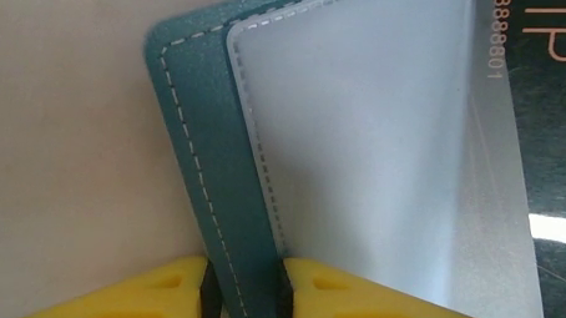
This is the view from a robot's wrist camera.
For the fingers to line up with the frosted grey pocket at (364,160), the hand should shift 2.2 centimeters to the right.
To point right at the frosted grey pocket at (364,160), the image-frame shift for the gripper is up.
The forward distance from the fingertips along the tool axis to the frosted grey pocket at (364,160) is 0.9 centimeters.
